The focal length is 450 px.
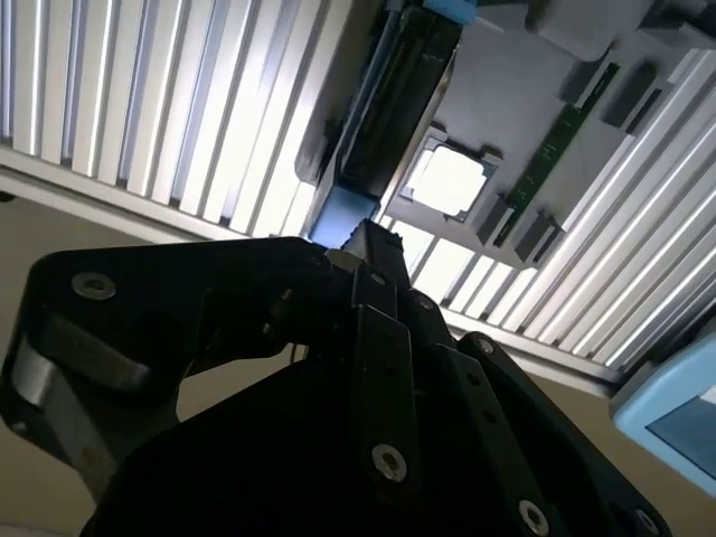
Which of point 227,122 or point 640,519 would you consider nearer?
point 640,519

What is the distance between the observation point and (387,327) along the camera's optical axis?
0.323 feet

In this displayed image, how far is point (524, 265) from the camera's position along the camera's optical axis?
0.35 meters

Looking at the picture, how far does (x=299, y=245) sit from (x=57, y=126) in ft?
0.95

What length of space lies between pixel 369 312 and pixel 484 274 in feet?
0.95

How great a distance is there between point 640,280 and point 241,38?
0.36 m

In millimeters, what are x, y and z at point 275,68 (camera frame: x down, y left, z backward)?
(-129, 53, -289)

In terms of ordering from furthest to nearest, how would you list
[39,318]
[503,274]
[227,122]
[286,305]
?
[503,274] → [227,122] → [286,305] → [39,318]

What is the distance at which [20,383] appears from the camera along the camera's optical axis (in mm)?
70

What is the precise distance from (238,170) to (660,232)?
1.087 feet

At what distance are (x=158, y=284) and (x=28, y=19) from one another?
0.990 feet

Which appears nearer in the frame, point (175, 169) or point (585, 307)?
point (175, 169)

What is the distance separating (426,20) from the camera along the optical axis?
141 mm

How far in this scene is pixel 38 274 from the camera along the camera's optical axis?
0.07m

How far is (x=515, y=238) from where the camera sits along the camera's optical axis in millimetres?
338

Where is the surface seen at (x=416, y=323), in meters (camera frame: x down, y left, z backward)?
(0.015, -0.016, -0.117)

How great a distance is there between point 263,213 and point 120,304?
0.28 metres

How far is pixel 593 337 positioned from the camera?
404 millimetres

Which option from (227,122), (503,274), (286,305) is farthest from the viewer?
(503,274)

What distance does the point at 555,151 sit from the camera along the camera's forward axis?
28.7cm

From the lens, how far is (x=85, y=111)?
0.30 m

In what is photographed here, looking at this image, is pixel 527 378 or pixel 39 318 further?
pixel 527 378

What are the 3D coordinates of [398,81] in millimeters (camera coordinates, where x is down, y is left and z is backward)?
(-63, -15, -151)
